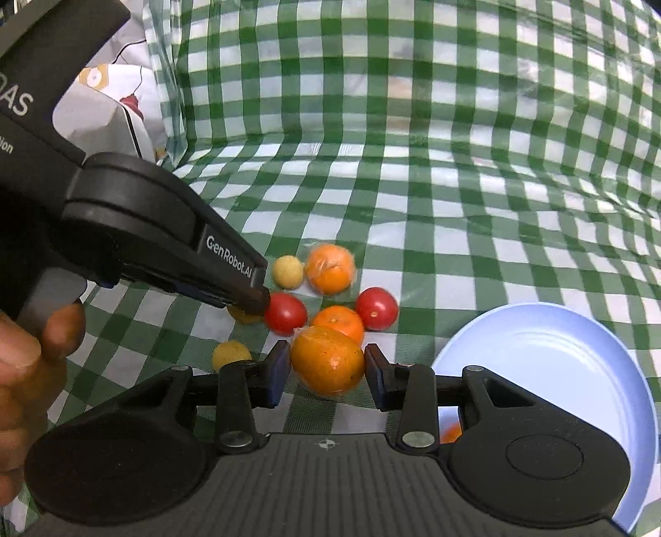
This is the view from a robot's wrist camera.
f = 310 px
<question>Could you estimate how far the spot at pixel (314, 263) is from the camera? [inches]</question>
<answer>Close to 9.1 inches.</answer>
<question>In the actual world, the spot at pixel (471, 125) is how far from the spot at pixel (215, 354)? [inches]</question>
<answer>Somewhere around 16.5 inches.</answer>
<question>depth of the spot at pixel (449, 123)
[inches]</question>
<answer>Approximately 14.6 inches.</answer>
<question>what depth is the spot at pixel (111, 192) at
[inches]</question>
<answer>About 2.2 inches.</answer>
<question>I'd like the distance from the camera to the spot at pixel (381, 139). [inches]</question>
<answer>Roughly 15.9 inches.</answer>
<question>does the spot at pixel (471, 125) exceed 6 inches in distance from the camera
Answer yes or no.</question>
<answer>yes</answer>
